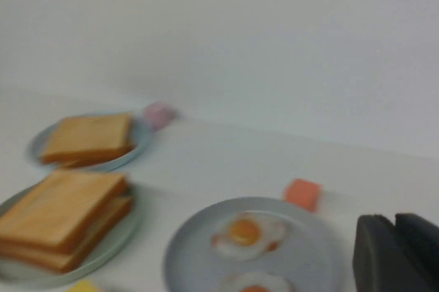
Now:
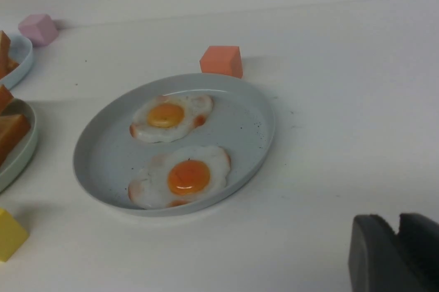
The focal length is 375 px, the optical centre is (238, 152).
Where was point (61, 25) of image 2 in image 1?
[175, 114]
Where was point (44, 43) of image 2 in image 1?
[158, 128]
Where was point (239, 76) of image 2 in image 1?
[314, 211]
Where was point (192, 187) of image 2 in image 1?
out of view
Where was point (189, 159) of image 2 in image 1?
[257, 285]
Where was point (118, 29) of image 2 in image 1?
[218, 130]
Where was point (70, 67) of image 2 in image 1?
[173, 157]
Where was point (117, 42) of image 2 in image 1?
[215, 143]
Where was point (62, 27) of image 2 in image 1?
[175, 116]
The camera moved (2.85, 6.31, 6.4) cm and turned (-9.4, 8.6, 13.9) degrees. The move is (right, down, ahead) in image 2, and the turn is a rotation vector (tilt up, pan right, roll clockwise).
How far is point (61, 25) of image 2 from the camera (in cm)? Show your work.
In image 1: (175, 114)
Lens distortion: small
Corrected for the turn = (175, 114) rotated by (9.4, -8.6, -13.9) degrees = (97, 73)
Shift in y = 73 - 25 = 48 px
Pixels from centre = 73 - 152 = -79 px
Depth = (focal length * move down - pixels from centre * move ahead) / shift = (375 * 6.31 - (-79) * 6.4) / 48 = (2366.25 - (-505.6)) / 48 = 2871.85 / 48 = 59.8 cm
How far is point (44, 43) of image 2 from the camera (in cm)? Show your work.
In image 1: (158, 128)
Lens distortion: small
Corrected for the turn = (158, 128) rotated by (9.4, -8.6, -13.9) degrees = (83, 92)
Shift in y = 92 - 43 = 49 px
Pixels from centre = 92 - 152 = -60 px
Depth = (focal length * move down - pixels from centre * move ahead) / shift = (375 * 6.31 - (-60) * 6.4) / 49 = (2366.25 - (-384)) / 49 = 2750.25 / 49 = 56.1 cm
